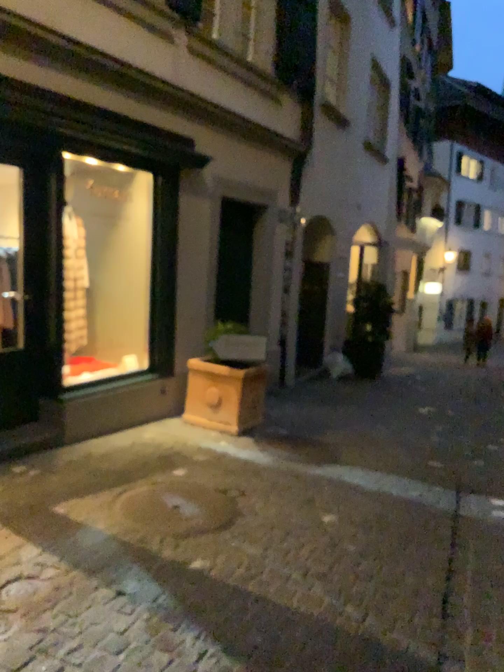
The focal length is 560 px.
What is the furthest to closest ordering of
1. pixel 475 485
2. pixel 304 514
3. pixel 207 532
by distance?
1. pixel 475 485
2. pixel 304 514
3. pixel 207 532

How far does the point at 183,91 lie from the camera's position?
475 cm

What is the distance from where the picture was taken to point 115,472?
3670 mm

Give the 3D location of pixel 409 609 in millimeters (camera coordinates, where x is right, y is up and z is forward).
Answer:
(672, -1189, 2389)

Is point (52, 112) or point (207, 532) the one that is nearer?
point (207, 532)

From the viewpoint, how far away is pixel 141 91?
440cm

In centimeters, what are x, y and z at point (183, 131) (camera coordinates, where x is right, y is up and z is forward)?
(-58, 170, 486)

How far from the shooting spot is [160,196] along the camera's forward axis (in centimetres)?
466

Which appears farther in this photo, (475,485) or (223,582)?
(475,485)

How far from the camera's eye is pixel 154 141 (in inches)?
176

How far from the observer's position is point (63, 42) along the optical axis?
12.3ft

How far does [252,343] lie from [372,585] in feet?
8.81

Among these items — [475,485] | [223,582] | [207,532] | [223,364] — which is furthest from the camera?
[223,364]

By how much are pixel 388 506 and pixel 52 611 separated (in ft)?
6.89

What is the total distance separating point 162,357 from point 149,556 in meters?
2.52

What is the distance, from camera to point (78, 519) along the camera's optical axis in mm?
2924

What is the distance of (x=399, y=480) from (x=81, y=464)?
2207 mm

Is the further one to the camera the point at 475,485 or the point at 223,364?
the point at 223,364

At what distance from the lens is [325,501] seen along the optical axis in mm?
3490

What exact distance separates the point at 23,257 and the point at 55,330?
0.57 meters

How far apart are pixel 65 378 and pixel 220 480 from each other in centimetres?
156

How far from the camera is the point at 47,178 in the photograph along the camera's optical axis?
3.99 meters

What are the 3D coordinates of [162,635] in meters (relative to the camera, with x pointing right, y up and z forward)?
(-0.32, -1.12, 2.06)
